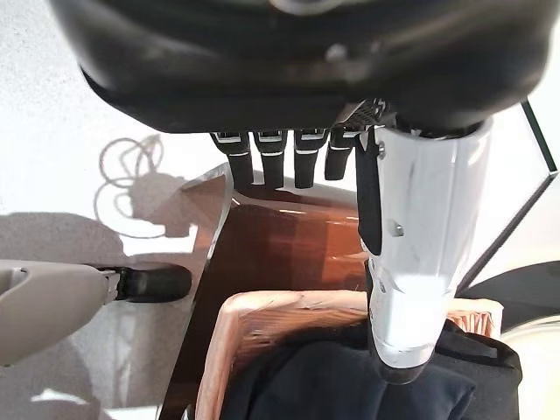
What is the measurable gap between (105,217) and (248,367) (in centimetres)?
31.1

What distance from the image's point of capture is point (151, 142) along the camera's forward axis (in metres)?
0.42

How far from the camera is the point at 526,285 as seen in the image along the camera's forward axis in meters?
0.30

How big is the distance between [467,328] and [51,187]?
0.48 metres

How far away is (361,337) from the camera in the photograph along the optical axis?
18.7 cm

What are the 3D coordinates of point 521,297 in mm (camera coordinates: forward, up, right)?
(299, -97, 251)

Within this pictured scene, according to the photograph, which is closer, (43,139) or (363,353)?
(363,353)

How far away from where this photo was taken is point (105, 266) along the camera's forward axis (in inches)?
14.79

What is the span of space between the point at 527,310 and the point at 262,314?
0.30 metres

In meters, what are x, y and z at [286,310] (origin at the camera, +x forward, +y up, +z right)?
(0.167, -0.061, -0.001)

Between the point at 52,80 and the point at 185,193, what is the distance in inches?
9.05

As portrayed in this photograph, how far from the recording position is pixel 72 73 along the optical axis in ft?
1.27

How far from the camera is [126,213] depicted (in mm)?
393

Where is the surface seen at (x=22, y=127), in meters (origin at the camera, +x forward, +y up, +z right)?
(0.361, 0.105, -0.345)

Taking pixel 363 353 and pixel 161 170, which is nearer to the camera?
pixel 363 353

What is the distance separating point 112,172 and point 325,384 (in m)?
0.38

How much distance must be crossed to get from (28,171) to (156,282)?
0.707 feet

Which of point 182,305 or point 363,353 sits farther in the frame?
point 182,305

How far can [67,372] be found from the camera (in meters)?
0.35

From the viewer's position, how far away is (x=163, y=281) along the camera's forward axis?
0.38 m

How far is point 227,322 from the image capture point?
15.3cm
